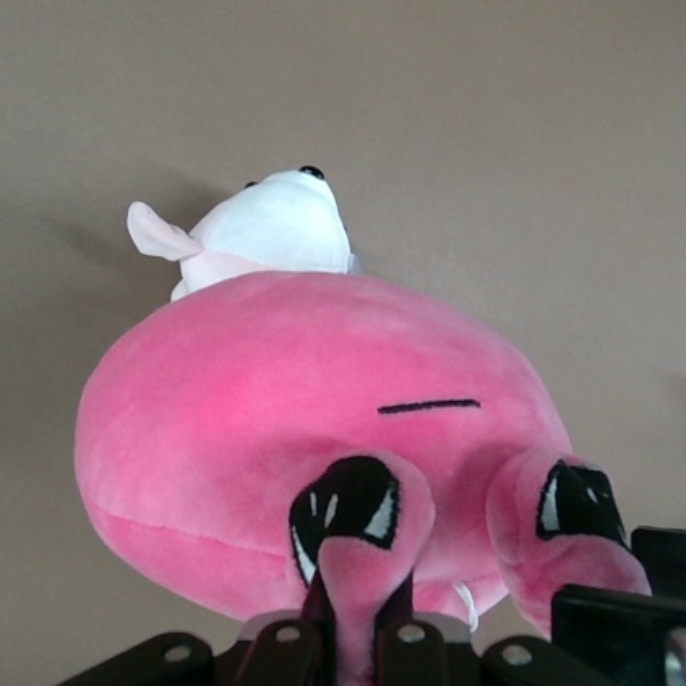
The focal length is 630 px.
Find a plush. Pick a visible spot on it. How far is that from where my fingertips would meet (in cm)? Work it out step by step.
Where the fingertips would meet: pixel (364, 611), depth ≈ 16.4 cm
Plush: pixel (289, 427), depth ≈ 17.9 cm
Forward = object depth − fingertip depth = 17.9 − 16.4 = 1.5 cm
Right of the fingertips ≈ -2.2 cm
Down from the fingertips ≈ -4.7 cm
Distance = √(forward² + right² + down²) = √(1.5² + (-2.2)² + (-4.7)²) = 5.4 cm
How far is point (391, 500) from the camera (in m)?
0.151
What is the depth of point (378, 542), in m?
0.143
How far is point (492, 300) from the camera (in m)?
0.595
